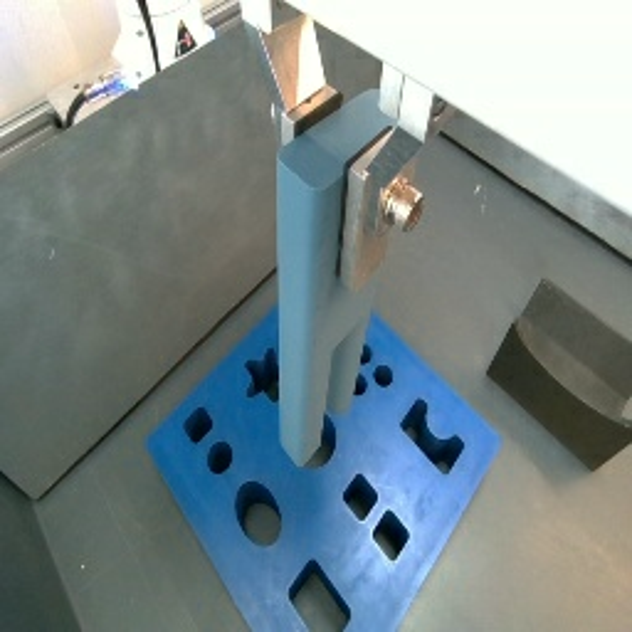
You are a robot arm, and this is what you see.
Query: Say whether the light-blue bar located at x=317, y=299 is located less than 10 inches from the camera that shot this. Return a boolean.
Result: true
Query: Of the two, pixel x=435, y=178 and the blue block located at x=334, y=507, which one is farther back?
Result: pixel x=435, y=178
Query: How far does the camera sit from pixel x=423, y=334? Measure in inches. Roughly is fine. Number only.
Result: 18
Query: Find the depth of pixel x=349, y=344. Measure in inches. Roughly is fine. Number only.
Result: 8
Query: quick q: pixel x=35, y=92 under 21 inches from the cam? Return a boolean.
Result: false
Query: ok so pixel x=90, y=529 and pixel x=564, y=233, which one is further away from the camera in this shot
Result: pixel x=564, y=233
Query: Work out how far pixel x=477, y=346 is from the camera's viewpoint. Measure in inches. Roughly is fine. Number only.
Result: 17
